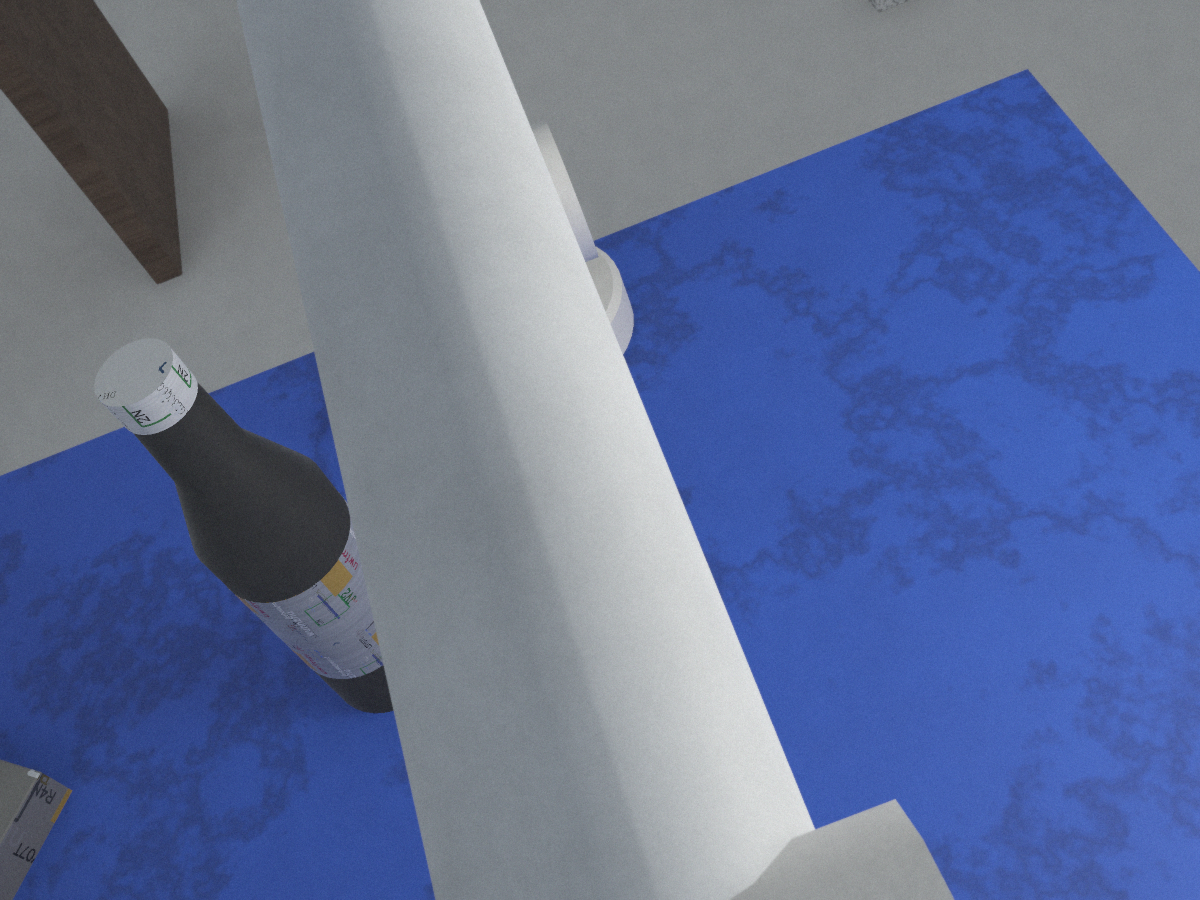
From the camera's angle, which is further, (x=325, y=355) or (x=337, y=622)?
(x=337, y=622)

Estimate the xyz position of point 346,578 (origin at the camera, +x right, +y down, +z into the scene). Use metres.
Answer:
(-0.106, 0.054, 0.521)

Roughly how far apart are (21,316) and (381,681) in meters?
1.609

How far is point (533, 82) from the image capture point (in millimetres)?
1942

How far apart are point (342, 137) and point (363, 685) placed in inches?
14.96

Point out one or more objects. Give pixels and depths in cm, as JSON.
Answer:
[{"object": "bottle", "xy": [256, 518], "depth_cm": 47.8}]

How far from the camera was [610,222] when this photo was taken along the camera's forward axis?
1.722 m

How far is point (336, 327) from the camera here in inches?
8.74

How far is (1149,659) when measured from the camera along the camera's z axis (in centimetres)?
52.1

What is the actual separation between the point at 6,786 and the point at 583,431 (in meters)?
0.515

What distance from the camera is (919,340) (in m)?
0.643

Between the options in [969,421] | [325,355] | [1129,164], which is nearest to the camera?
[325,355]

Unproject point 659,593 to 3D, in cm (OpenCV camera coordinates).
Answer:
(0.9, 2.1, 18.4)

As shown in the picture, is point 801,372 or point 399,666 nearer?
point 399,666

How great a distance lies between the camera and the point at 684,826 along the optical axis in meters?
0.161

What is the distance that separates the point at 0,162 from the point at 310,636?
6.560ft

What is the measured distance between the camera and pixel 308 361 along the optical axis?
749 mm

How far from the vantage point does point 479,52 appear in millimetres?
263
